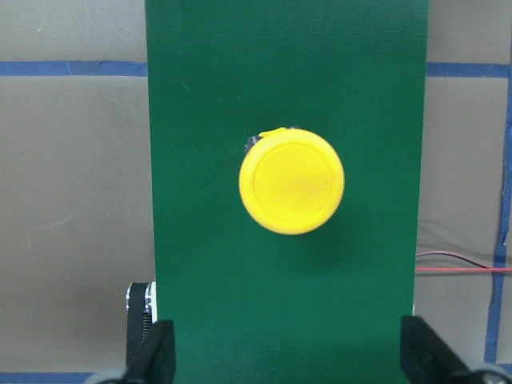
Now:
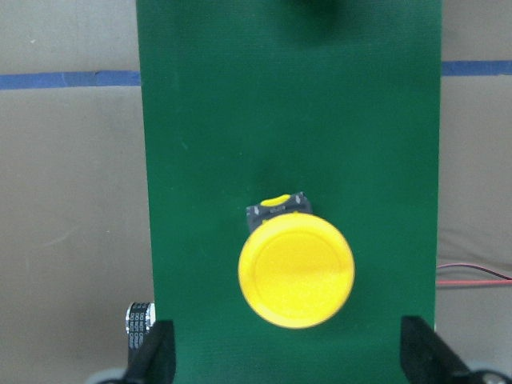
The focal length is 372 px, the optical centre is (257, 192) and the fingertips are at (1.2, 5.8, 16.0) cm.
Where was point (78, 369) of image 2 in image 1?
[77, 346]
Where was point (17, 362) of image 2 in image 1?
[17, 340]
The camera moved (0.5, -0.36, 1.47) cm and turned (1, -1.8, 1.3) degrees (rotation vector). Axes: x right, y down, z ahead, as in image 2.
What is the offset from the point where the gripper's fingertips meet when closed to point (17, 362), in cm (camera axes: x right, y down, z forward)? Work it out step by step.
Same point in image 1: (17, 340)
Lens distortion: small
Without the rotation = (17, 340) rotated by (-1, 1.8, -1.3) degrees = (35, 350)
Disparity in x = 35 − 17 = 18 px
Pixels from centre = 35 − 257 = -222 px
Depth = (focal length × move right − pixels from centre × move ahead) ÷ disparity = (372 × 0.5 − (-222) × 1.47) ÷ 18 = (186 − (-326.34)) ÷ 18 = 512.34 ÷ 18 = 28.5 cm
Right of the camera ≈ -18.6 cm
Down from the camera ≈ 13.2 cm
From the fingertips = (right, down, depth) − fingertips = (-18.6, 13.2, 28.5) − (1.2, 5.8, 16.0) = (-19.8, 7.4, 12.5) cm
Would closing now pinch that exact spot? no
